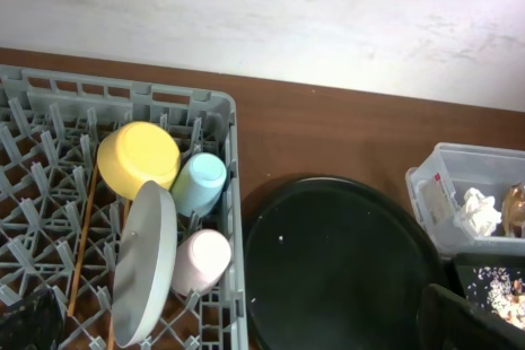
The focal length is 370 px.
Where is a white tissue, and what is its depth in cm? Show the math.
Pixel: (479, 215)
Endpoints: (465, 203), (497, 224)
Apparent size = √((497 - 465)² + (224 - 203)²) = 38 px
True size ≈ 7.4 cm
Distance = focal length · true size / apparent size = 370 · 7.4 / 38 = 72.1 cm
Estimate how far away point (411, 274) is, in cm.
61.6
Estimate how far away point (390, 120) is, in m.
0.82
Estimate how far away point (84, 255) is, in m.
0.50
